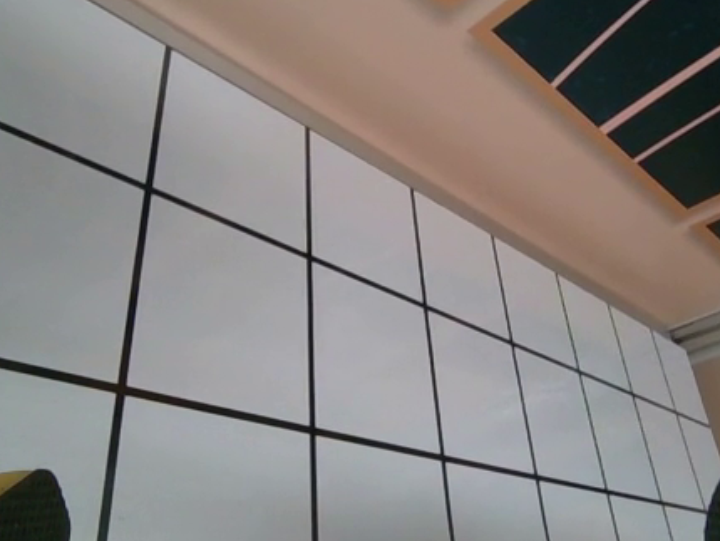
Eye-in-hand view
[request] Which is nearer to the camera, would you say: the spot at pixel 479,59 or the spot at pixel 104,295? Reply in plain English.
[reply] Comparing how far the spot at pixel 479,59 and the spot at pixel 104,295 are from the camera, the nearer is the spot at pixel 104,295.
[request] Which is nearer to the camera, would you say: the spot at pixel 302,101 or the spot at pixel 360,535? Reply in plain English.
[reply] Comparing how far the spot at pixel 302,101 and the spot at pixel 360,535 are from the camera, the nearer is the spot at pixel 360,535.
[request] Which is nearer to the camera, would you say: the spot at pixel 672,119 or the spot at pixel 451,503? Reply in plain English.
[reply] Comparing how far the spot at pixel 672,119 and the spot at pixel 451,503 are from the camera, the nearer is the spot at pixel 451,503.
[request] Estimate the distance from the camera to the spot at pixel 514,327. Reply in plain English.
[reply] Looking through the camera, the spot at pixel 514,327 is about 0.514 m away.
[request] distance the spot at pixel 104,295 and the spot at pixel 302,101
Reply in plain English.
[reply] A straight line from the spot at pixel 104,295 to the spot at pixel 302,101 would be 0.214 m long.
